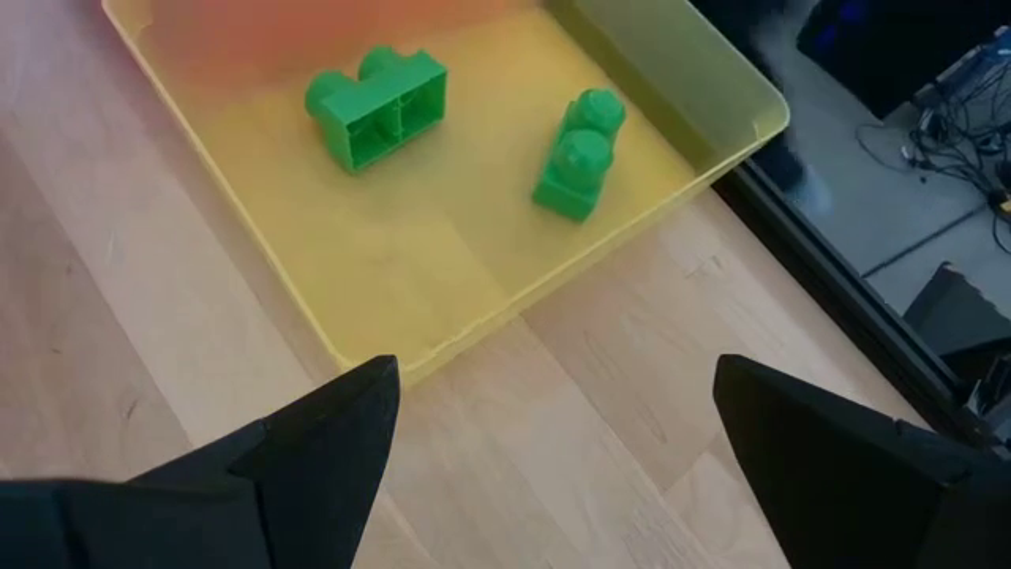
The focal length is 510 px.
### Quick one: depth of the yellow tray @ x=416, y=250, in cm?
24.4 centimeters.

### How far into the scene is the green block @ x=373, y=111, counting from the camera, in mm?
235 millimeters.

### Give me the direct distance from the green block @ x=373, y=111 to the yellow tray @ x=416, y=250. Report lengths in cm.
6.7 centimeters.

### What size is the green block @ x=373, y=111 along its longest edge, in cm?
6.6 centimeters.

